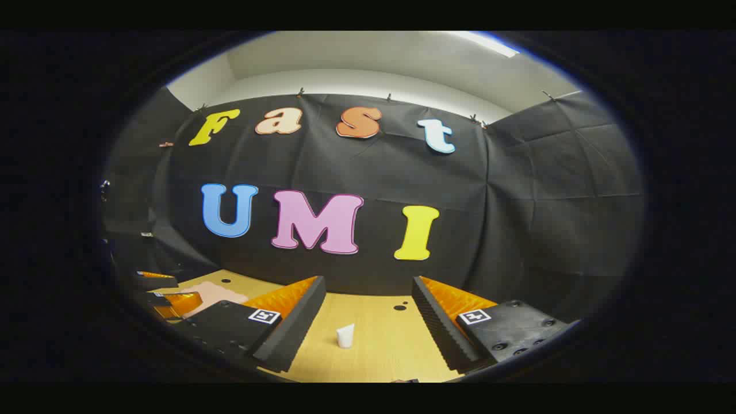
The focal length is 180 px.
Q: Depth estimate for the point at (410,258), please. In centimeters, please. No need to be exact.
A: 75 centimeters
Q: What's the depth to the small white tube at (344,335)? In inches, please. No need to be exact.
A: 14 inches
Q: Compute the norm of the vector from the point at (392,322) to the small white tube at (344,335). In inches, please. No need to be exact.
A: 13 inches
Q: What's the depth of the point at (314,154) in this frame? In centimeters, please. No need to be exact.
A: 66 centimeters
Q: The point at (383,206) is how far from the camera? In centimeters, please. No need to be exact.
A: 72 centimeters
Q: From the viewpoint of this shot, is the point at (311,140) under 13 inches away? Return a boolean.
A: false
